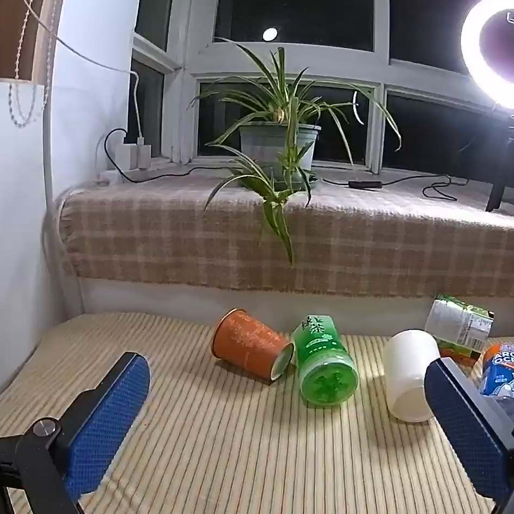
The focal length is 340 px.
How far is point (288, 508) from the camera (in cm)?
23.2
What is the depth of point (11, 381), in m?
0.353
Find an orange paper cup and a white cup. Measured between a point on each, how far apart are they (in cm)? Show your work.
Orange paper cup: pixel (244, 342), depth: about 38.7 cm
White cup: pixel (411, 350), depth: about 35.6 cm
Offset in the image plane: about 19.2 cm
Depth offset = 38.7 - 35.6 = 3.1 cm
Straight-line distance = sqrt(offset in the image plane^2 + depth offset^2) = sqrt(19.2^2 + 3.1^2) = 19.4 cm
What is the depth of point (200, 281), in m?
0.497
